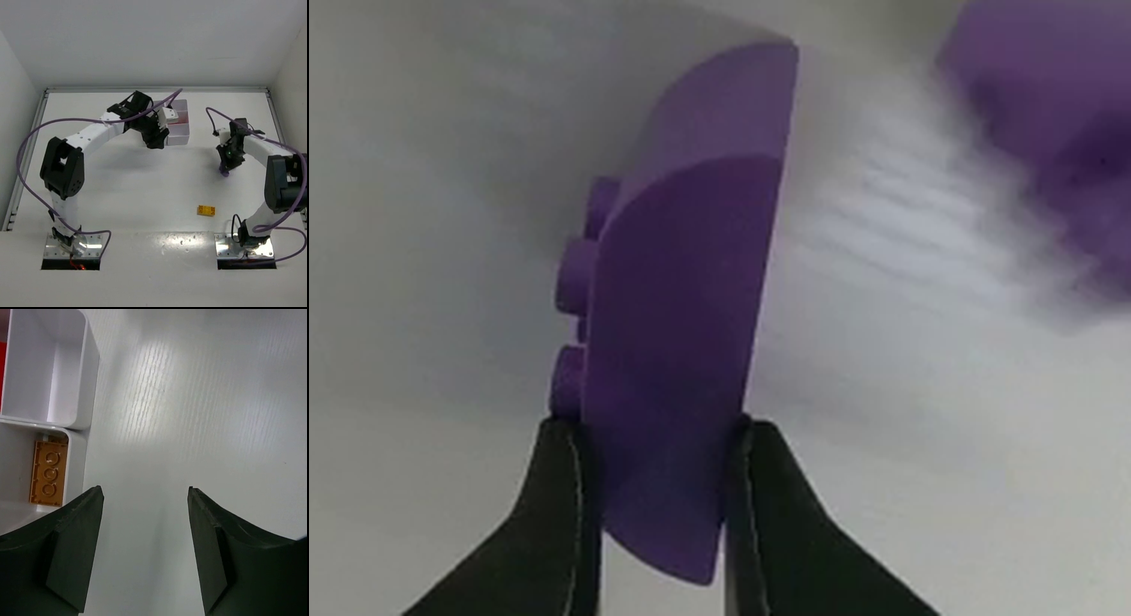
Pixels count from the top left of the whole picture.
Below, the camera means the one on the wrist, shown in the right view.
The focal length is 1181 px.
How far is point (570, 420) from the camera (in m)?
0.139
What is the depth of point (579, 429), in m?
0.135
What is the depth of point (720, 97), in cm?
13.3
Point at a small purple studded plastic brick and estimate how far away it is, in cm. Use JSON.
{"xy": [686, 285], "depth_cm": 12.7}
